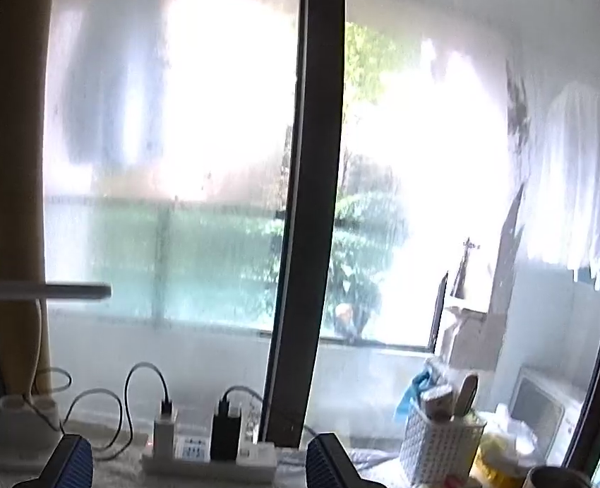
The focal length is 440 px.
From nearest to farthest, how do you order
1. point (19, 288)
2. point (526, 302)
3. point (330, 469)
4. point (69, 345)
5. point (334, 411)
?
1. point (330, 469)
2. point (19, 288)
3. point (69, 345)
4. point (334, 411)
5. point (526, 302)

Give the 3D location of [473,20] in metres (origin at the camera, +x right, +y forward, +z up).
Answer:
(0.375, 0.763, 0.464)

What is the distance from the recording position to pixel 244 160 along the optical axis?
28.64 inches

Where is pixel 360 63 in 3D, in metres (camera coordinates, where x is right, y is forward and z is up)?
(0.119, 0.724, 0.320)

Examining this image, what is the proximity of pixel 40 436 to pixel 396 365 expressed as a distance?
62.3 centimetres

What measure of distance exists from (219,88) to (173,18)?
0.162 metres

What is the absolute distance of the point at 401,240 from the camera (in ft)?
2.507

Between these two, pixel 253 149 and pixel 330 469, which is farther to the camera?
pixel 253 149

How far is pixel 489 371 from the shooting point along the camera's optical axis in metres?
0.841

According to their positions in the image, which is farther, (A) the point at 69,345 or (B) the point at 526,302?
(B) the point at 526,302

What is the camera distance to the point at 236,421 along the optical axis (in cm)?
53.2

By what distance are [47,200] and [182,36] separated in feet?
1.231

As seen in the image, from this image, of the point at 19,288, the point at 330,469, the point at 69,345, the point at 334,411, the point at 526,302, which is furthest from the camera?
the point at 526,302

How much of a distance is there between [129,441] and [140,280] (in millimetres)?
273

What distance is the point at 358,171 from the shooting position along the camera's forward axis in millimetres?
738

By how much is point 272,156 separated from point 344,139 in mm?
127

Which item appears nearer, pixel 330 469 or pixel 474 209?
pixel 330 469

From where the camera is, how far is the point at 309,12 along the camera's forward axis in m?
0.690

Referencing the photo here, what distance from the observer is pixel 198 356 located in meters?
0.737

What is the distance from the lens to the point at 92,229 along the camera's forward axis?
2.242 ft

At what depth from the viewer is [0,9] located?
468 millimetres

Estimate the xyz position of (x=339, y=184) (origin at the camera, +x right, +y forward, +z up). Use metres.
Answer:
(0.068, 0.733, 0.100)

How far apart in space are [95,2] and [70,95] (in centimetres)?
19.4
